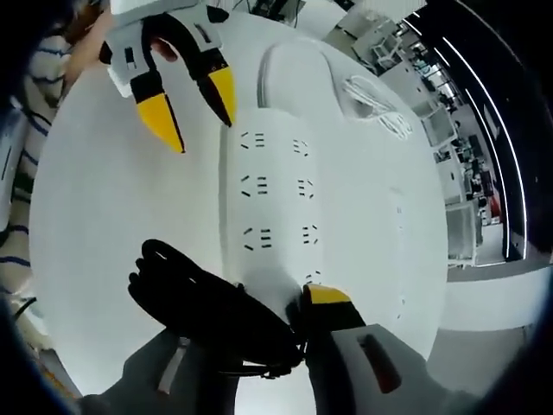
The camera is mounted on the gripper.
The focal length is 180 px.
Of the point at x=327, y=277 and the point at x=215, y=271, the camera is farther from the point at x=327, y=277.
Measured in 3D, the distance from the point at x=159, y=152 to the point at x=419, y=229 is 53.1 centimetres.
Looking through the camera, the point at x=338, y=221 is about 22.9 centimetres away.
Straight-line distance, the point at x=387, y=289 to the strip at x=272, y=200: 27.3 centimetres.
